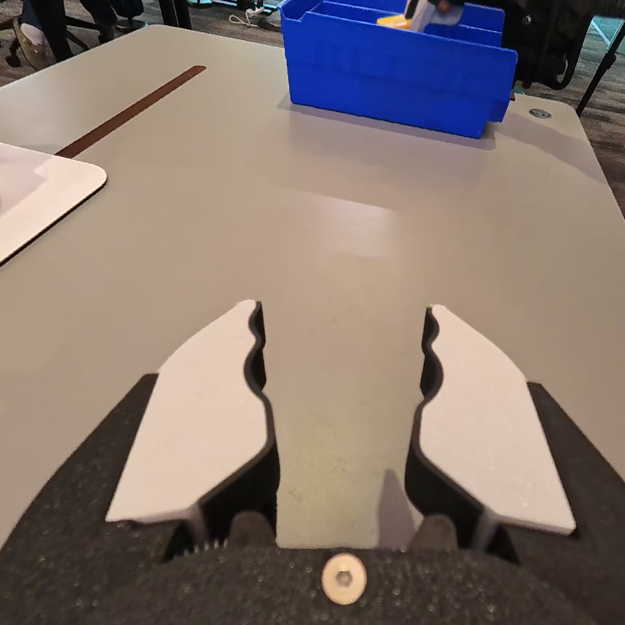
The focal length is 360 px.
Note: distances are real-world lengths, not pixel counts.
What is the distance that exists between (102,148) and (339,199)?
26.1cm

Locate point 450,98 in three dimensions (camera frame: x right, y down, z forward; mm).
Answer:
(177, -267, 452)

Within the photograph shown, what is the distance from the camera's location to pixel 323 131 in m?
0.472

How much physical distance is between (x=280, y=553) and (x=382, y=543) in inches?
6.01

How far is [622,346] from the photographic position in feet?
0.838

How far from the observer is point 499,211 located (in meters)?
0.371

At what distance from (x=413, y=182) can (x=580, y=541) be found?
0.401 m

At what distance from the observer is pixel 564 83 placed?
1738 mm

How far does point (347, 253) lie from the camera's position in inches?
12.52

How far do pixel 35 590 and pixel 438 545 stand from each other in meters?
0.059

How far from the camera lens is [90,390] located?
229mm

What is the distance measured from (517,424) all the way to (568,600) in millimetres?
35

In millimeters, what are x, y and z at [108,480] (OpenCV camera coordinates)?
(-36, 31, 68)

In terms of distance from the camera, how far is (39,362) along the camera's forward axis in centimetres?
24.2

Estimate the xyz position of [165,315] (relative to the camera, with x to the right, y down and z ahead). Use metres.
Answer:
(-0.101, 0.004, 0.269)

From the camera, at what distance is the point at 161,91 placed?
523 mm

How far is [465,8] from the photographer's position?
53.8 centimetres
